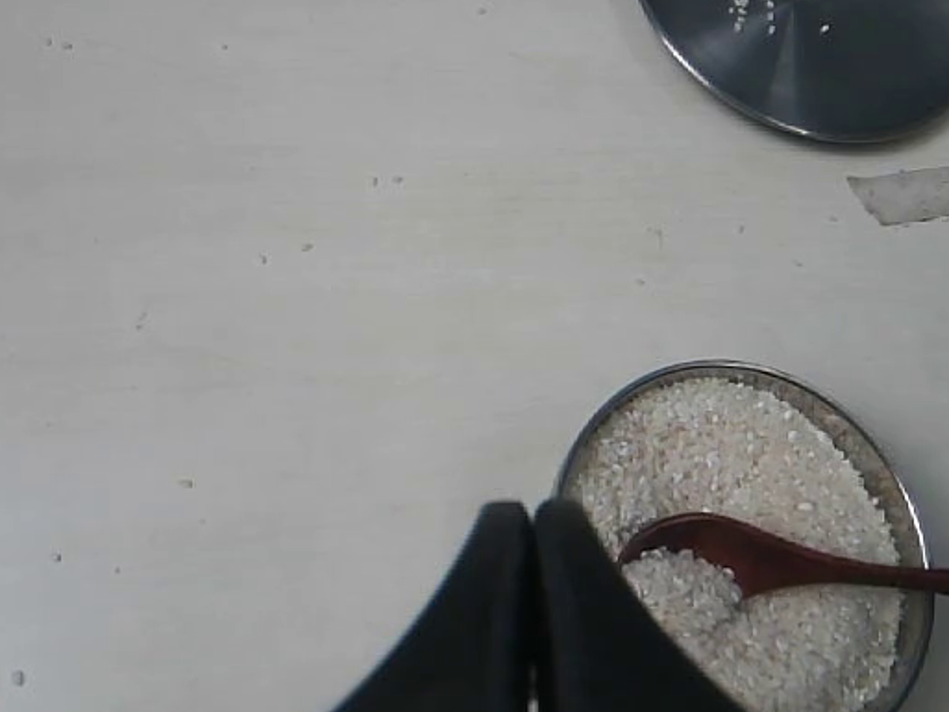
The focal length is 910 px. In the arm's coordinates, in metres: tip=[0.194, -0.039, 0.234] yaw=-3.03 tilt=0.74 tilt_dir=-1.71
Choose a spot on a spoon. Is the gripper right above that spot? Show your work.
Spoon: at (768, 563)
Where the gripper would land: (380, 632)
Offset right in the image ≈ 0.132 m
Offset up in the image ≈ 0.022 m
Image right, in the arm's axes = (cos(yaw), sin(yaw)) = (cos(-3.03), sin(-3.03)) = (-0.994, -0.111)
Image up, in the arm's axes = (-sin(yaw), cos(yaw)) = (0.111, -0.994)
Move = offset right × image right + offset up × image up = 0.132 × (-0.994, -0.111) + 0.022 × (0.111, -0.994) = (-0.129, -0.037) m
Target = tip + move = (0.194, -0.039) + (-0.129, -0.037) = (0.065, -0.076) m
Distance to move = √((-0.129)² + (-0.037)²) = 0.134 m
Lined up (within 0.02 m)? 0.134 ≥ 0.02, so no
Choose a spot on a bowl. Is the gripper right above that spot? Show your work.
Bowl: at (825, 415)
Where the gripper would land: (380, 632)
Offset right in the image ≈ 0.163 m
Offset up in the image ≈ 0.078 m
Image right, in the arm's axes = (cos(yaw), sin(yaw)) = (cos(-3.03), sin(-3.03)) = (-0.994, -0.111)
Image up, in the arm's axes = (-sin(yaw), cos(yaw)) = (0.111, -0.994)
Move = offset right × image right + offset up × image up = 0.163 × (-0.994, -0.111) + 0.078 × (0.111, -0.994) = (-0.153, -0.096) m
Target = tip + move = (0.194, -0.039) + (-0.153, -0.096) = (0.041, -0.135) m
Distance to move = √((-0.153)² + (-0.096)²) = 0.181 m
Lined up (within 0.02 m)? 0.181 ≥ 0.02, so no
